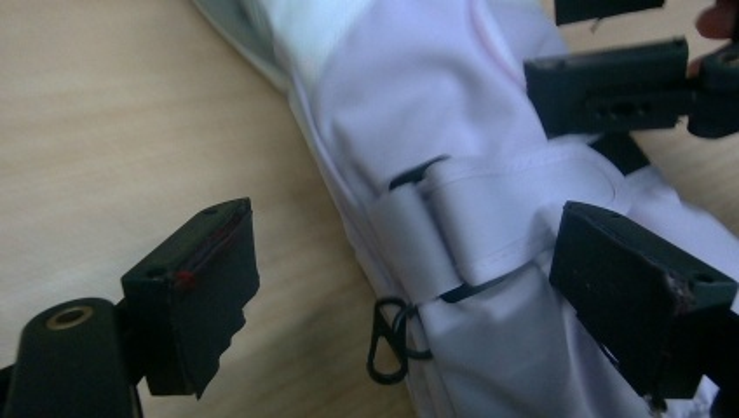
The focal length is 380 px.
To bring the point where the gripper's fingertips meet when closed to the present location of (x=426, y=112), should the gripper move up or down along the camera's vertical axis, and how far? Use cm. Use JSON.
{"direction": "up", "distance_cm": 3.5}

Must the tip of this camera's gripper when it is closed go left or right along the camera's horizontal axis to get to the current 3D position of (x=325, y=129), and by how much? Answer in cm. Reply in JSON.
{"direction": "left", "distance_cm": 2.2}

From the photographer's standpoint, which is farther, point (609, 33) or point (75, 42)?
point (609, 33)

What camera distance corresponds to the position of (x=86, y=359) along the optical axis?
5.3cm

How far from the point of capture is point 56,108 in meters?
0.131

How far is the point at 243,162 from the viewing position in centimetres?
14.1

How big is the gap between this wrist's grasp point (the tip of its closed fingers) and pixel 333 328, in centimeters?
3.9

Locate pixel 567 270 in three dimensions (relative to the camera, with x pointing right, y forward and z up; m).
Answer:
(0.045, 0.086, -0.014)

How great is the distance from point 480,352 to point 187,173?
11.1 cm

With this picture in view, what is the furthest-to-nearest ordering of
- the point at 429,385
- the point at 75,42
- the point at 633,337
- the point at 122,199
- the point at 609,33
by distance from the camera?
the point at 609,33 > the point at 75,42 > the point at 122,199 > the point at 429,385 > the point at 633,337

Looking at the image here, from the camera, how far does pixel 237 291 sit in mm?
88

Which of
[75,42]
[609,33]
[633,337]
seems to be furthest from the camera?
[609,33]

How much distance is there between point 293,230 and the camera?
0.134 metres

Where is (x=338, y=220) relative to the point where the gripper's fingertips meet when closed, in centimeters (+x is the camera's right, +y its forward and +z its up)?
(-2.1, 2.7, 0.3)

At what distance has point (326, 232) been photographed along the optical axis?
13.7 cm

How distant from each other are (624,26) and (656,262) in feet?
0.851

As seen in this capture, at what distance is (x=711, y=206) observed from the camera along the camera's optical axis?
0.197 m

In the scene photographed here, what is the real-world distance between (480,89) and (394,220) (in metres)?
0.048

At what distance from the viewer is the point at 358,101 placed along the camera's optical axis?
10.7 centimetres

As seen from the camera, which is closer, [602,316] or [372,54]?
[602,316]

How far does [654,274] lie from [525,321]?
0.031m

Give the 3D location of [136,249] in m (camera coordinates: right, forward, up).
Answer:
(-0.074, 0.119, -0.013)

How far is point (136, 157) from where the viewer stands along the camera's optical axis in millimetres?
131

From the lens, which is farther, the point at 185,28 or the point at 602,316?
the point at 185,28

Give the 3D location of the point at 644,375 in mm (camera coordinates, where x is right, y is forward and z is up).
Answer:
(49, 67, -29)

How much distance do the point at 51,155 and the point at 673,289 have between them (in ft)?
0.557

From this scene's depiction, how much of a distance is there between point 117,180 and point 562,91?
139 mm
